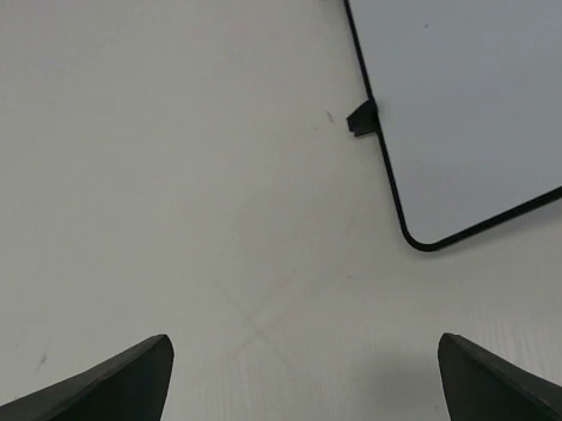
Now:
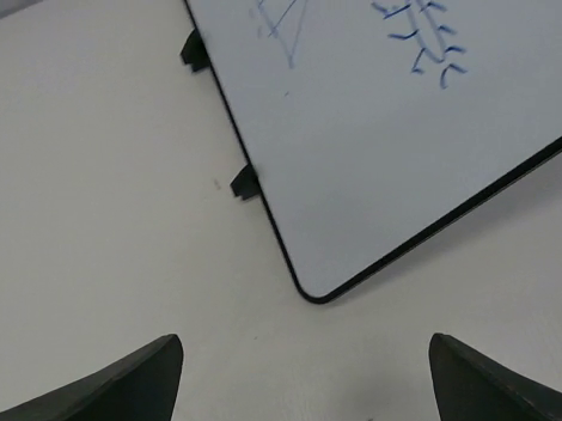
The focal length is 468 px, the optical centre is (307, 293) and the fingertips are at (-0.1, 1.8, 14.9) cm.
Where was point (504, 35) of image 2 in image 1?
out of view
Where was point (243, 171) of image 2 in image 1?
[362, 107]
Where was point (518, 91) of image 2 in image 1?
out of view
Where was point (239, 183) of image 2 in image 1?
[356, 119]
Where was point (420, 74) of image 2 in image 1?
out of view
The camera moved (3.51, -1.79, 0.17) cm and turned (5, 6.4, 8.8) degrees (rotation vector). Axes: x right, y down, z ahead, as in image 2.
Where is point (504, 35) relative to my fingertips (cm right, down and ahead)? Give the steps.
Same point in image 1: out of view, so can't triangulate
Depth by eye ≈ 23.5 cm
Right of the camera ≈ 10.0 cm
Down from the camera ≈ -13.1 cm
Offset = (right, down, depth) − fingertips = (10.0, -13.1, 23.5) − (-0.1, 1.8, 14.9) = (10.1, -14.9, 8.6) cm
Between the fingers? no
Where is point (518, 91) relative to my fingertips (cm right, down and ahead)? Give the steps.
Same point in image 1: out of view, so can't triangulate
Depth by eye ≈ 23.2 cm
Right of the camera ≈ 10.6 cm
Down from the camera ≈ -10.1 cm
Offset = (right, down, depth) − fingertips = (10.6, -10.1, 23.2) − (-0.1, 1.8, 14.9) = (10.7, -11.9, 8.3) cm
Between the fingers? no
